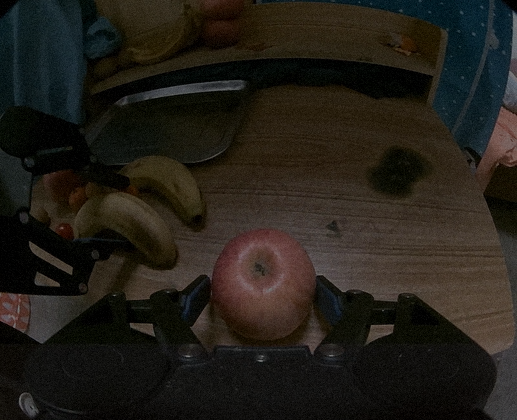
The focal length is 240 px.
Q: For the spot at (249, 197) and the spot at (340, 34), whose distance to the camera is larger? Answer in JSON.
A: {"answer": "spot at (340, 34)"}
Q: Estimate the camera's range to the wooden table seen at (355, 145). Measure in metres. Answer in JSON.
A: {"answer_m": 0.24}
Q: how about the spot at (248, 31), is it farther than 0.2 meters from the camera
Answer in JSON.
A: {"answer": true}
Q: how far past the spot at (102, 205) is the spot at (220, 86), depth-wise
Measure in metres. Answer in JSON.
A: {"answer_m": 0.17}
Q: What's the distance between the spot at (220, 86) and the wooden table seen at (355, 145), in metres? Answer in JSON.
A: {"answer_m": 0.24}
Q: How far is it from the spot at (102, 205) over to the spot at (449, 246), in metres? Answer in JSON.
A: {"answer_m": 0.30}
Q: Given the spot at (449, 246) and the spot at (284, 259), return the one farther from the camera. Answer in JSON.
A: {"answer": "spot at (449, 246)"}
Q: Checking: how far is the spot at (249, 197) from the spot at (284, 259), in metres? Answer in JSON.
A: {"answer_m": 0.11}
